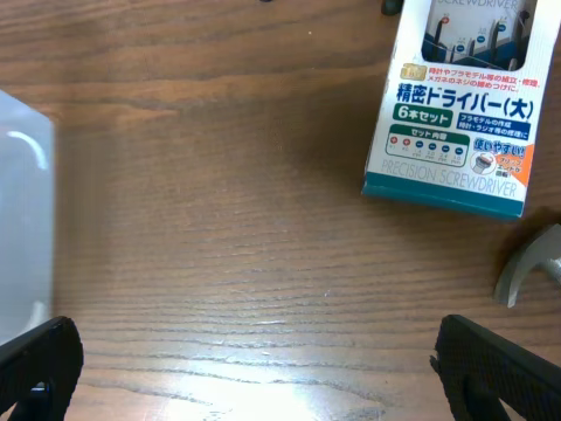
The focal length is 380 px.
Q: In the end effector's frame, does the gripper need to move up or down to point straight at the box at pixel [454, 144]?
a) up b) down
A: a) up
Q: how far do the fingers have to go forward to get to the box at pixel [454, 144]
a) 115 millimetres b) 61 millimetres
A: a) 115 millimetres
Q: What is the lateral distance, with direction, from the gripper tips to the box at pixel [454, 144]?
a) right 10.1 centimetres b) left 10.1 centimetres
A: a) right 10.1 centimetres
